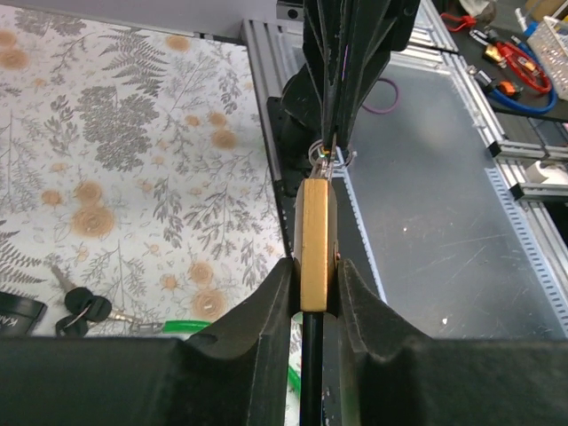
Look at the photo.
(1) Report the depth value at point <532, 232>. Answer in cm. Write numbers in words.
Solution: seventy-one centimetres
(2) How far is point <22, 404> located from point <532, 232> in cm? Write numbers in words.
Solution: eighty-five centimetres
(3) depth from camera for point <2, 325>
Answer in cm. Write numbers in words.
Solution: thirty-eight centimetres
